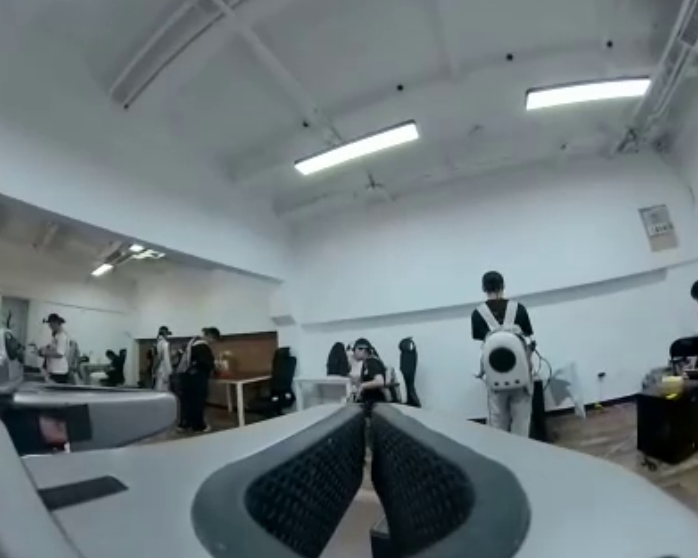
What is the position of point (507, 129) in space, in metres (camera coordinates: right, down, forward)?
(1.935, -1.855, 2.750)

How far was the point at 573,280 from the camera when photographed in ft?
8.67

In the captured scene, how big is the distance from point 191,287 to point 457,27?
6334mm

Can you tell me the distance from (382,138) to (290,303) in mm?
2832

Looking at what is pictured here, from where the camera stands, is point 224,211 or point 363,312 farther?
point 363,312

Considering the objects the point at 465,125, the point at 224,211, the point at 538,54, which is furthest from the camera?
the point at 224,211

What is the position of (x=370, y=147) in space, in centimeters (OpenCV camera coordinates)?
(19.3, -125.6, 240.8)

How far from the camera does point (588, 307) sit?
254.5cm

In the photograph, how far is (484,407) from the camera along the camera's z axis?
2.93 m

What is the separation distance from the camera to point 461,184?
3.44m

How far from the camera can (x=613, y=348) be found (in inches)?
91.48

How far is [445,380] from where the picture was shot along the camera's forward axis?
3.21 m

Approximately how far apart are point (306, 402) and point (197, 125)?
4044 millimetres

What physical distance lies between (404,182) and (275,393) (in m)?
3.47

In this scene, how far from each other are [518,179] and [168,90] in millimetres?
4234

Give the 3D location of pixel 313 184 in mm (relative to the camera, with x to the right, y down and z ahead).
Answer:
(-535, -1392, 3855)

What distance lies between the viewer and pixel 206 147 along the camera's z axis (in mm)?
3062

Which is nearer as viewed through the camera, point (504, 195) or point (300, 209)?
point (504, 195)

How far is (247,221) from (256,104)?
1631 millimetres

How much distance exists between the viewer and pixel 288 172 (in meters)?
3.62

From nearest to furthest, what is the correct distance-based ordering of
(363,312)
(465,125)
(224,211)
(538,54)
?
(538,54), (465,125), (224,211), (363,312)

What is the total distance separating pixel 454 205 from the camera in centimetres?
345.3
